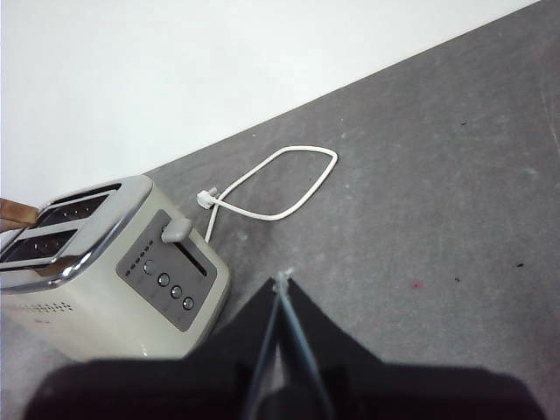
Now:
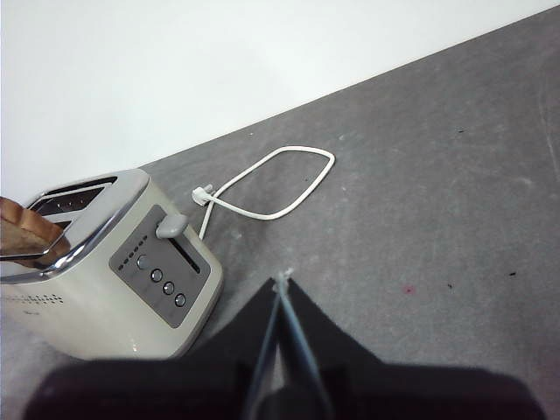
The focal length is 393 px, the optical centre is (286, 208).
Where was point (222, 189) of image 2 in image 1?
[227, 191]
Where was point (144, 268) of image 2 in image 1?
[151, 272]
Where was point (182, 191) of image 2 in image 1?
[187, 195]
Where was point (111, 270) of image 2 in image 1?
[118, 276]
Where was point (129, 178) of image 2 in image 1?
[132, 184]
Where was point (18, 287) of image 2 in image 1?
[28, 296]
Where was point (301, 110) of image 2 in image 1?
[302, 110]
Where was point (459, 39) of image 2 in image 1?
[459, 32]
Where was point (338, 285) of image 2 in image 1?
[344, 283]
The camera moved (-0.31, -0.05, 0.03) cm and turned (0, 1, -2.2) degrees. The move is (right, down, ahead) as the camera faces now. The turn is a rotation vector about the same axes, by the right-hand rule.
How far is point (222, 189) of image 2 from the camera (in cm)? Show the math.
In image 1: (227, 191)
Lens distortion: small
Corrected for the turn = (227, 191) rotated by (0, -1, 2.2) degrees = (221, 189)
Shift in x = 221 - 222 = -1 px, too small to triangulate
Estimated depth ≈ 68.7 cm
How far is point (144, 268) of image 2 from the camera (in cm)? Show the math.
In image 1: (151, 272)
Lens distortion: small
Corrected for the turn = (151, 272) rotated by (0, -1, 2.2) degrees = (141, 267)
Shift in x = 141 - 144 = -3 px, too small to triangulate
Estimated depth ≈ 38.3 cm
